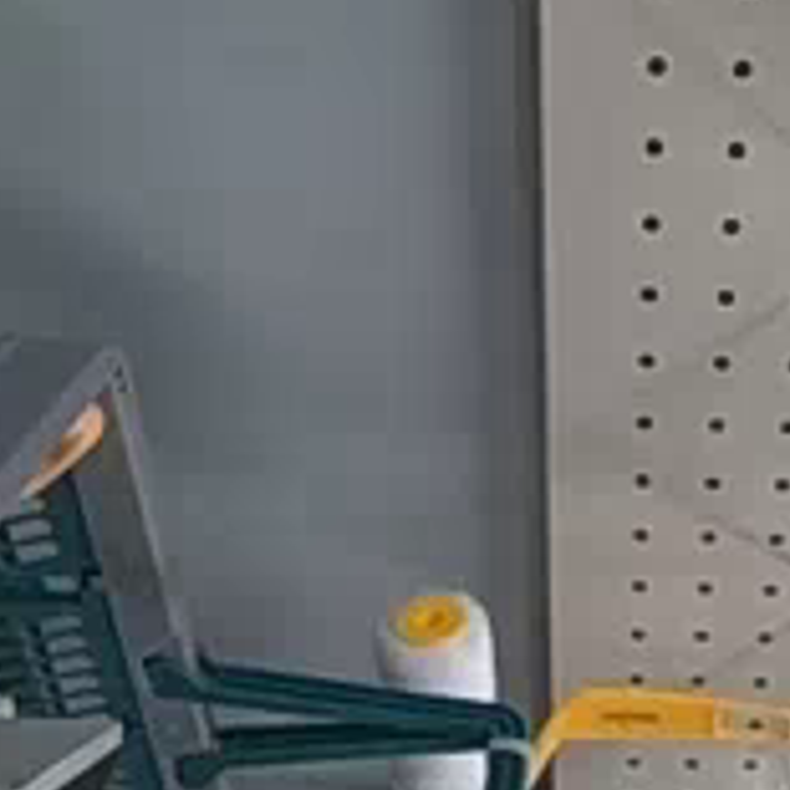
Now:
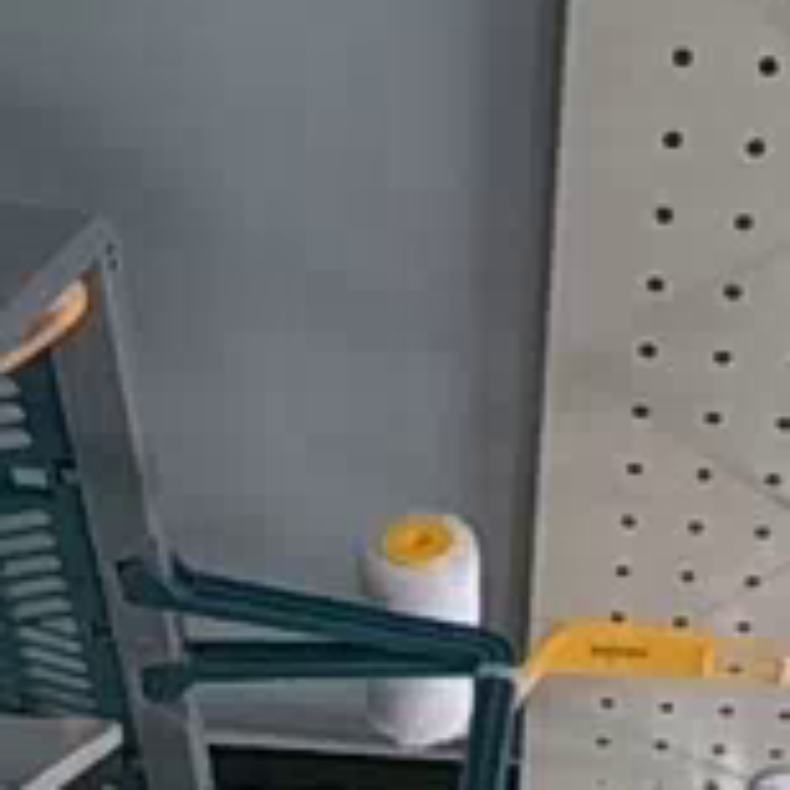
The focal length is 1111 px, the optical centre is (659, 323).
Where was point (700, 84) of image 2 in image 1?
[673, 171]
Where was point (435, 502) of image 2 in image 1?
[447, 580]
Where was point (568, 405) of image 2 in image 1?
[572, 478]
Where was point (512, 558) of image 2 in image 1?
[528, 629]
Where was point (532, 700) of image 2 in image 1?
[556, 766]
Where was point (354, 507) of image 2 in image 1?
[377, 584]
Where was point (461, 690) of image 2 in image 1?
[477, 765]
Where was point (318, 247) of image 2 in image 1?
[327, 341]
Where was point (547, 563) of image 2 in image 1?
[565, 630]
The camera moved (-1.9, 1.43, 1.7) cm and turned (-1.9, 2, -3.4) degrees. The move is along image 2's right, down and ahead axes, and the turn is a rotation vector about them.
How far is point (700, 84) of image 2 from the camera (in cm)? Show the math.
In image 1: (673, 171)
Lens distortion: small
Corrected for the turn = (673, 171) rotated by (1.9, -2, 3.4) degrees = (644, 133)
Disparity in x = 644 - 700 = -56 px
Pixels from centre = 644 - 659 = -15 px
Depth = (focal length * move right - pixels from centre * move ahead) / disparity = (1111 * (-1.9) - (-15) * 1.7) / (-56) = (-2110.9 - (-25.5)) / (-56) = -2085.4 / (-56) = 37.2 cm
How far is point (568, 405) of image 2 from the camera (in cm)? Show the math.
In image 1: (572, 478)
Lens distortion: small
Corrected for the turn = (572, 478) rotated by (1.9, -2, 3.4) degrees = (525, 435)
Disparity in x = 525 - 568 = -43 px
Pixels from centre = 525 - 659 = -134 px
Depth = (focal length * move right - pixels from centre * move ahead) / disparity = (1111 * (-1.9) - (-134) * 1.7) / (-43) = (-2110.9 - (-227.8)) / (-43) = -1883.1 / (-43) = 43.8 cm
